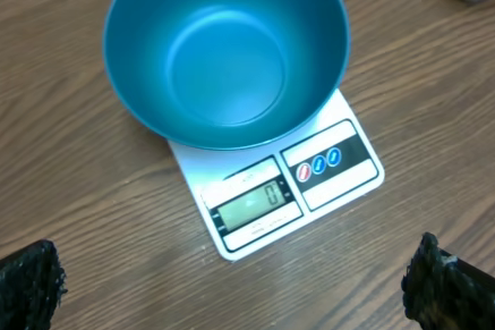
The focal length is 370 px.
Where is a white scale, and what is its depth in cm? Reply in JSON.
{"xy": [266, 187], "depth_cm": 30.1}
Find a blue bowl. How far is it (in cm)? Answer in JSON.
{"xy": [229, 40], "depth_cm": 32.1}
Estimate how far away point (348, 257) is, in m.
0.302
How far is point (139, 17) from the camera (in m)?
0.284
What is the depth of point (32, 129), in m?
0.336
